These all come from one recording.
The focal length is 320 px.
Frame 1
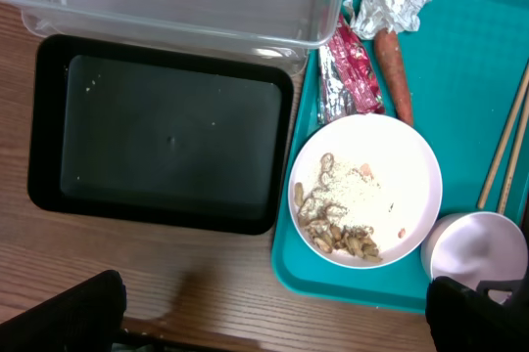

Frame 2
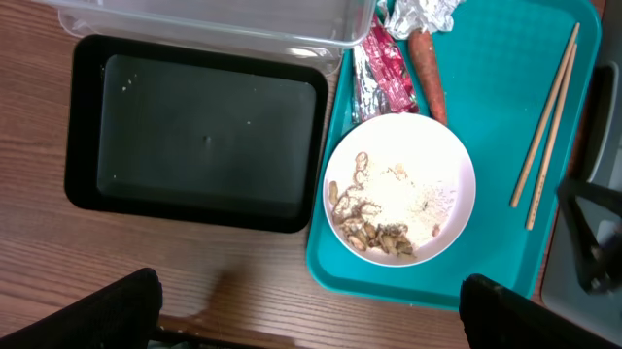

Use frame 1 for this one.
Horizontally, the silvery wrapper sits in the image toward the right.
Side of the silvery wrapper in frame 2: right.
